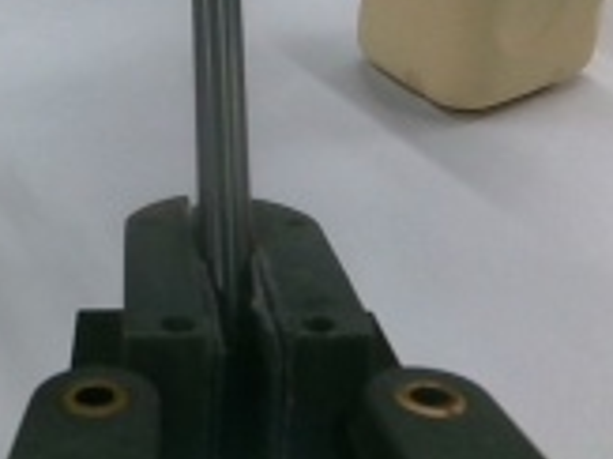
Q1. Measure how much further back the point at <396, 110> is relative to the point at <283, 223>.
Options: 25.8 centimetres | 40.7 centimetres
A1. 25.8 centimetres

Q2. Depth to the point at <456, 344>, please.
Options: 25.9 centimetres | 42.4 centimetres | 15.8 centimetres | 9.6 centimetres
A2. 25.9 centimetres

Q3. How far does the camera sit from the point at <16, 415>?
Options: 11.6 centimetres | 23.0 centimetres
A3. 23.0 centimetres

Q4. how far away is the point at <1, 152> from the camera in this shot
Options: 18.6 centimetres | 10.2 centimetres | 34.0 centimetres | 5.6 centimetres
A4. 34.0 centimetres

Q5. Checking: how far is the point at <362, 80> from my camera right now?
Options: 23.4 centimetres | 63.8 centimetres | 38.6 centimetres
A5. 38.6 centimetres

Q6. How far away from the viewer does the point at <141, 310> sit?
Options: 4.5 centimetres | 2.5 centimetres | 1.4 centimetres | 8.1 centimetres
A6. 8.1 centimetres

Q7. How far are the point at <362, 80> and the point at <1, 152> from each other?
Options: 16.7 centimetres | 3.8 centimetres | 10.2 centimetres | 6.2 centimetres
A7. 16.7 centimetres

